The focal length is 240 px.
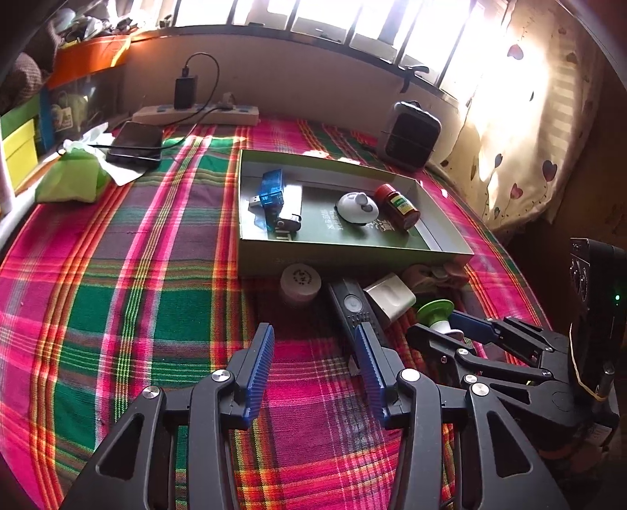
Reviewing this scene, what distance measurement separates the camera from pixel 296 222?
21.0 cm

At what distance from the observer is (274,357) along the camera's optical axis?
0.14 m

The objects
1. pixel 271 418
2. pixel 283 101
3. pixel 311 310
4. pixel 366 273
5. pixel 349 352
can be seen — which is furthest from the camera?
pixel 283 101

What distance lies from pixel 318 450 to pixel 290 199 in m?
0.21

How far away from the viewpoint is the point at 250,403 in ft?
0.23

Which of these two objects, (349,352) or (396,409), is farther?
(349,352)

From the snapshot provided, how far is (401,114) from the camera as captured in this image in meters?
0.37

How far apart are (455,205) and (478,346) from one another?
0.33 metres

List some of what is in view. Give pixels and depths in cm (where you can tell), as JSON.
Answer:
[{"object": "curtain", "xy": [521, 130]}, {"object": "power strip", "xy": [195, 116], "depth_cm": 34.4}, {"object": "remote", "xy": [352, 309], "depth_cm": 15.1}, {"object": "green-and-white spool", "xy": [437, 314], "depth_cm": 16.8}, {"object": "green box", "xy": [345, 257], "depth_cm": 17.5}, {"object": "green pouch", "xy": [70, 181]}]

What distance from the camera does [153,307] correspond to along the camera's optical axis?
0.438ft

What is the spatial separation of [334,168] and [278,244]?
0.17m

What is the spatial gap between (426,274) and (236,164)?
0.25 meters

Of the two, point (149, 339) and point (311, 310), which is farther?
point (311, 310)

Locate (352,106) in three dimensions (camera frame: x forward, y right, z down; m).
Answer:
(0.506, 0.100, -0.403)

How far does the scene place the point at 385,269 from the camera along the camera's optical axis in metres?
0.20

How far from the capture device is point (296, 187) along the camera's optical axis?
0.25 meters

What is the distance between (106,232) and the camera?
0.16m

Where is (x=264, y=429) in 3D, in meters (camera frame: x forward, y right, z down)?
(0.108, -0.026, 0.088)
